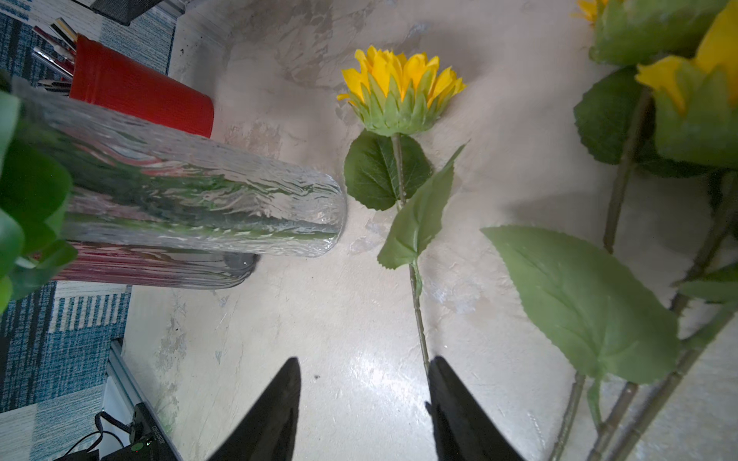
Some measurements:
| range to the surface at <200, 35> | 0.48 meters |
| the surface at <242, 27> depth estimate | 0.40 meters |
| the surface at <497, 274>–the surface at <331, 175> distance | 0.18 meters |
